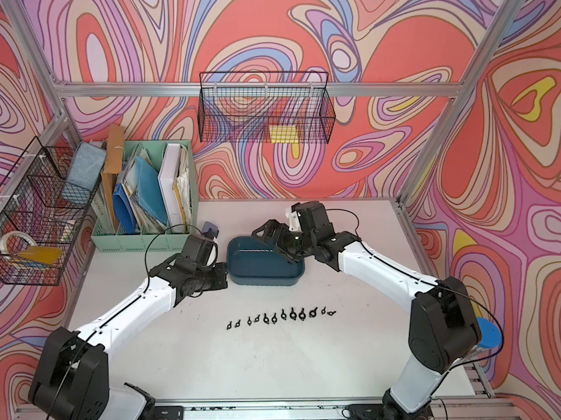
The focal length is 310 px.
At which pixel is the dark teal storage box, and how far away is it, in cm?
(249, 263), 104.3 cm
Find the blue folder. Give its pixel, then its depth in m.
(150, 199), 0.976 m
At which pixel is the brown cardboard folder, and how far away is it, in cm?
(114, 166), 85.7 cm
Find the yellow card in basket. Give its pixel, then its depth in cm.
(48, 255), 68.9 cm
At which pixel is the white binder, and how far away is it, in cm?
(174, 171), 94.3 cm
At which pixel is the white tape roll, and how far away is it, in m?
(15, 233), 0.715 m
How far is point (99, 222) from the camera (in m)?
1.056
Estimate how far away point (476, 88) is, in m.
0.888
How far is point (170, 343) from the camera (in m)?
0.883
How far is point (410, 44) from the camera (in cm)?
84.5
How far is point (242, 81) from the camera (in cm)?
91.9
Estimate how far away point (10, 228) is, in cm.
70.9
